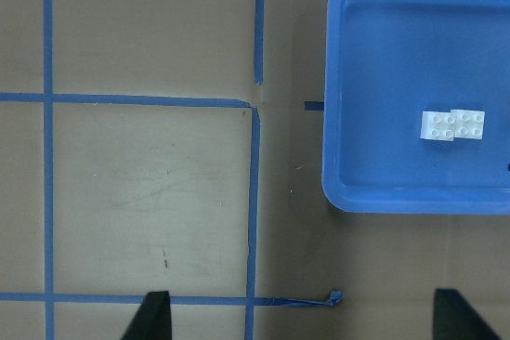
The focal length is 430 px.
Tell me how much farther the gripper must advance to line up with the white block located at x=437, y=124.
0.341 meters.
What is the vertical displacement of the white block located at x=437, y=124 from the gripper axis in the end effector's frame?
0.037 meters up.
Compute the lateral displacement of the white block located at x=437, y=124 from the center of the fingertips.
0.175 meters to the right.
